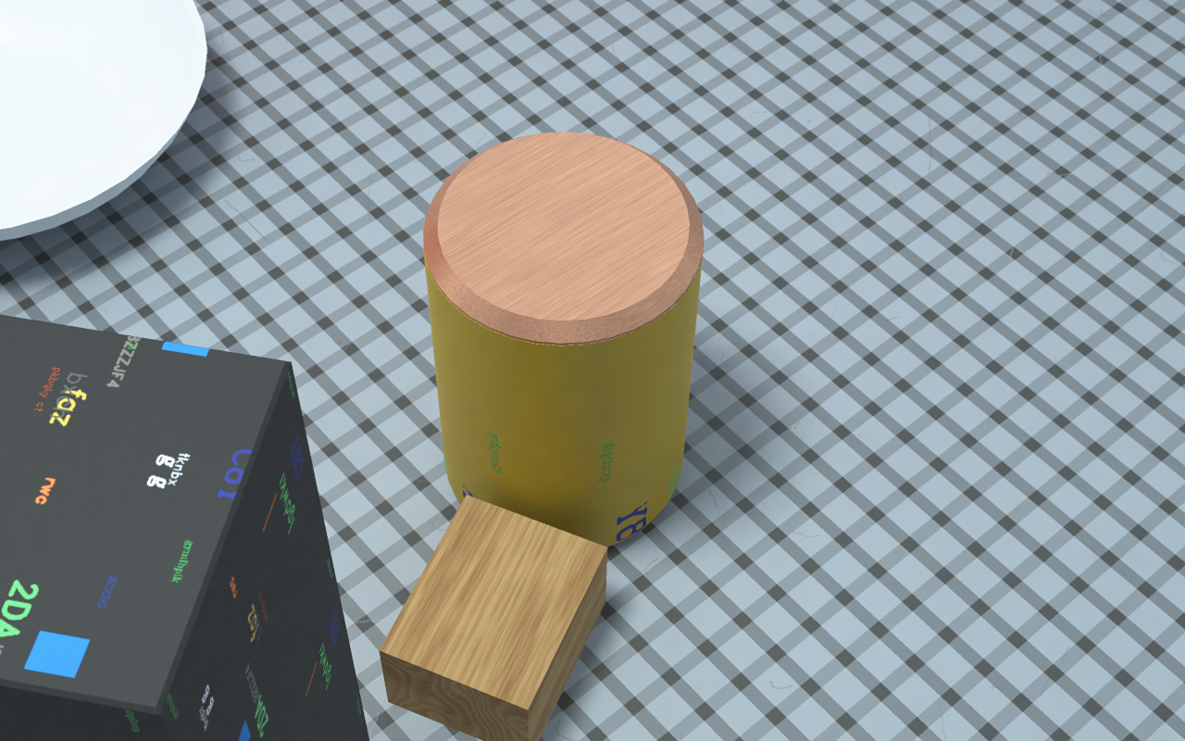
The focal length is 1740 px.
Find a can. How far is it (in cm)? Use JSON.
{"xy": [565, 330], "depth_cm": 43.7}
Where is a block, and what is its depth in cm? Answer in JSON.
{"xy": [494, 624], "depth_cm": 47.4}
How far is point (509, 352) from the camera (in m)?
0.444
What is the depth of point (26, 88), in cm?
63.4
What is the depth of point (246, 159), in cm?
62.0
